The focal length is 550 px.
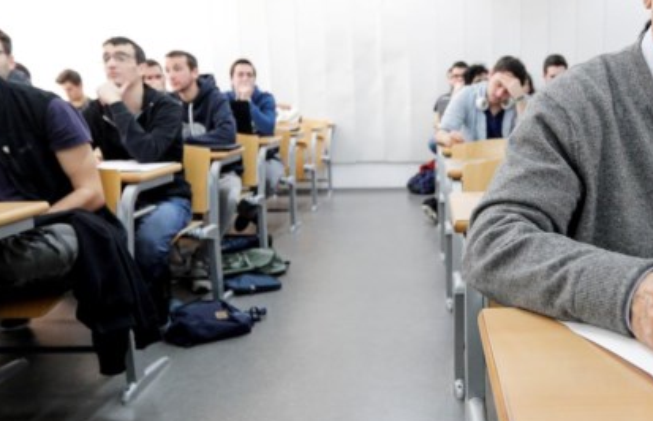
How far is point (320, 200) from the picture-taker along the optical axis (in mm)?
6229

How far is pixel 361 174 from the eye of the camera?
666cm

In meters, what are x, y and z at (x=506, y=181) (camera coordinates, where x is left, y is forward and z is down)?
(-0.28, 0.80, -0.04)

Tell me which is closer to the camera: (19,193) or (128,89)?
(19,193)

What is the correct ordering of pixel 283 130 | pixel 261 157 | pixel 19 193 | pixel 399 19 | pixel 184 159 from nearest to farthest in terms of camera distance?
pixel 19 193
pixel 184 159
pixel 261 157
pixel 283 130
pixel 399 19

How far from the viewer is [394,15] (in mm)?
6179

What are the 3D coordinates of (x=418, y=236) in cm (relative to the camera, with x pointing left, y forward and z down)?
(-76, 433, 21)

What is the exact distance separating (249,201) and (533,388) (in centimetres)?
343

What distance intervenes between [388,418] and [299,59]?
16.9 ft

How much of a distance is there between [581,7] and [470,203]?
17.2 ft

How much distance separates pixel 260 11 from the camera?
642 centimetres

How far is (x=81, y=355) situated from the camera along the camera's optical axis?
2.73 m

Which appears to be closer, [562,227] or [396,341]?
[562,227]

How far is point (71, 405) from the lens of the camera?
2265 mm

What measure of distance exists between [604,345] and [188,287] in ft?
10.2

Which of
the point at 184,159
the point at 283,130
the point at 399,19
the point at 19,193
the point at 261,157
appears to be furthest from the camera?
the point at 399,19

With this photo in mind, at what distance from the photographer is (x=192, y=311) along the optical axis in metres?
2.84

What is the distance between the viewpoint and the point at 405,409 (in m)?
1.99

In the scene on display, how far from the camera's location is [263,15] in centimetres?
642

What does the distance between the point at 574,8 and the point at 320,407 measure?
5.53 metres

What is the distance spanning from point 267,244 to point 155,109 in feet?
4.25

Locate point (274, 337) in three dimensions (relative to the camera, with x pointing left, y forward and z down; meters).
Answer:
(0.22, 2.71, 0.60)
